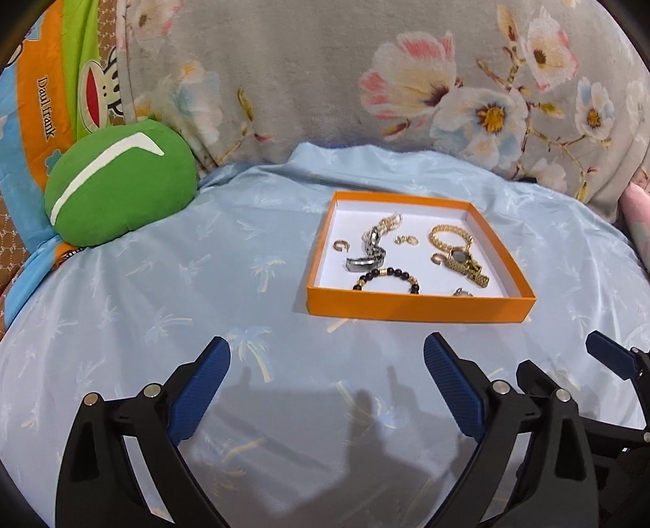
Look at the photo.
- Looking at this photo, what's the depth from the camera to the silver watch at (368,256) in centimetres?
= 27.3
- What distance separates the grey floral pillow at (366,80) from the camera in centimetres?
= 34.9
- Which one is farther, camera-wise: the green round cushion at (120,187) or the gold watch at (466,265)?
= green round cushion
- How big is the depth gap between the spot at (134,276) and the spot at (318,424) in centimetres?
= 11.6
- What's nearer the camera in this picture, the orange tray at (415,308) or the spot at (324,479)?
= spot at (324,479)
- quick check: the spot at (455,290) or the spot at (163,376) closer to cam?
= spot at (163,376)
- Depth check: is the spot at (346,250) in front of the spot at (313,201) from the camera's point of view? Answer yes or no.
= yes
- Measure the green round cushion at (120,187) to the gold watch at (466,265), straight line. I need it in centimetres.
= 53.8
